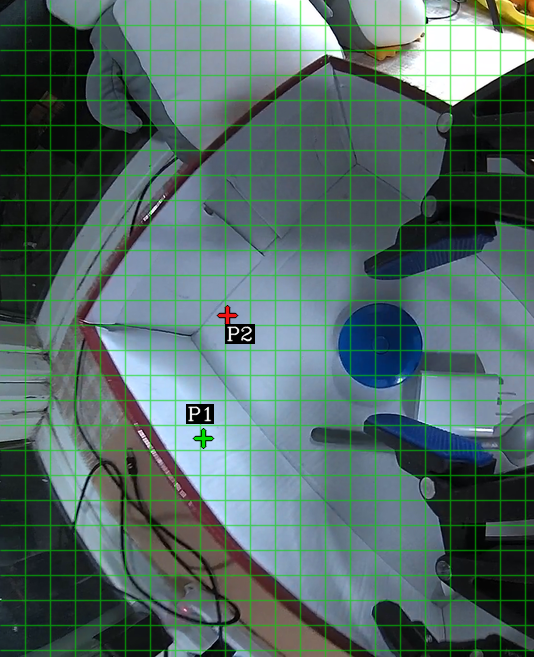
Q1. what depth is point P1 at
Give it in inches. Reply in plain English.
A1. Around 5.4 in.

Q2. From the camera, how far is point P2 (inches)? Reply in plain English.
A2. Maybe 8.5 in.

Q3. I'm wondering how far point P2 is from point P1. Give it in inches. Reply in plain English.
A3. They're about 3.9 in apart.

